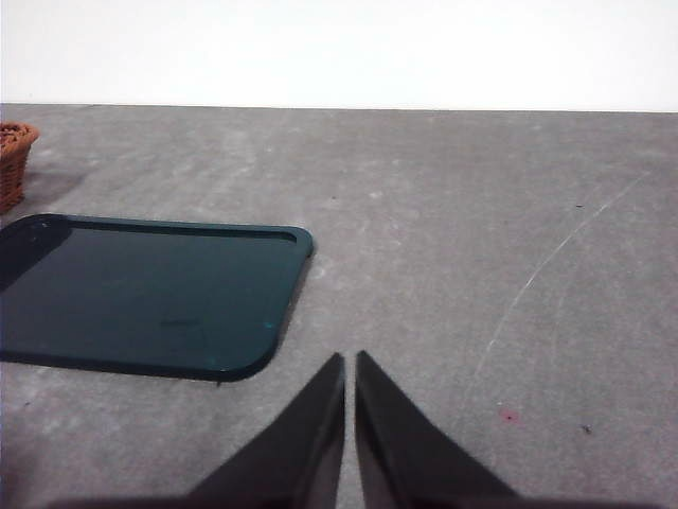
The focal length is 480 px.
What's the distance from my viewpoint to the spot at pixel <469, 58>? -> 25.1 inches
The spot at pixel <204, 421> or the tray near <139, 298>, which one's closer? -> the spot at pixel <204, 421>
Say the depth of the spot at pixel <195, 42>. -> 26.4 inches
